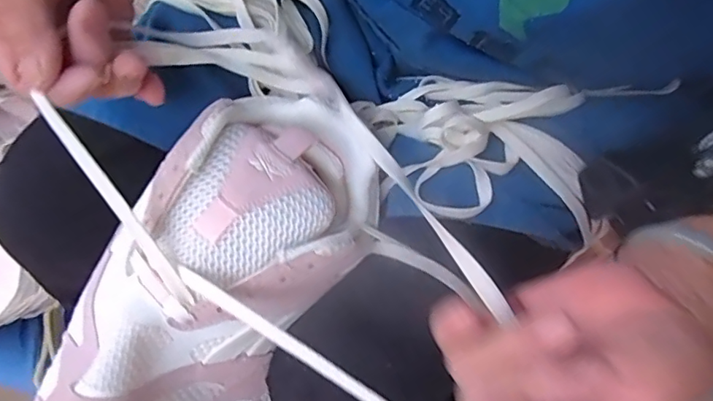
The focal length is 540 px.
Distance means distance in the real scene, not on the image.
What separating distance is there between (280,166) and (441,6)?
135 mm

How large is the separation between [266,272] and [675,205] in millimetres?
205

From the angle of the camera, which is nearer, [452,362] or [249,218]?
[452,362]

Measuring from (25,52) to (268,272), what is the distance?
149 millimetres

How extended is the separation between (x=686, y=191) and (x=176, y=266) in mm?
257

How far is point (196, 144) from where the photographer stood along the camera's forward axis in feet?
0.92

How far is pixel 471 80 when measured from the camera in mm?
367

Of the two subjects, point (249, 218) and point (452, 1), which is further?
point (452, 1)

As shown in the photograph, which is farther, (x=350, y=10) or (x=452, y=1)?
(x=350, y=10)

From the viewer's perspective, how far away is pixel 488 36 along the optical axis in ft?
1.04

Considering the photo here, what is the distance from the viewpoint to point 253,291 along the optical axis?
0.894ft

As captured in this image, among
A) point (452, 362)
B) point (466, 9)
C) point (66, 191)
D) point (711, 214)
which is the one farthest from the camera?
point (66, 191)

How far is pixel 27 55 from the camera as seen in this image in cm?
23.8

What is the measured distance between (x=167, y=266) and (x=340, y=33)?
21.2 cm

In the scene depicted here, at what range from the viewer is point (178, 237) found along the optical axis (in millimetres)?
275

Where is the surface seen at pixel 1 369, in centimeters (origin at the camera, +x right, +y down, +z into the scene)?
(-43.2, 20.6, 63.9)

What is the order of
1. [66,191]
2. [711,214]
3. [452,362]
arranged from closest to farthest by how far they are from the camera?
[452,362]
[711,214]
[66,191]

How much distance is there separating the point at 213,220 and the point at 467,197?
148mm

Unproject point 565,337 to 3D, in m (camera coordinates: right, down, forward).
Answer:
(0.077, 0.051, 0.198)

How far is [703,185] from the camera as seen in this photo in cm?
26.8

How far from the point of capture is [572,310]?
0.738ft

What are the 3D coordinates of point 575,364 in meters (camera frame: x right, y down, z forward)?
(0.080, 0.060, 0.196)

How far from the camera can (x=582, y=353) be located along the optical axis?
0.648 ft
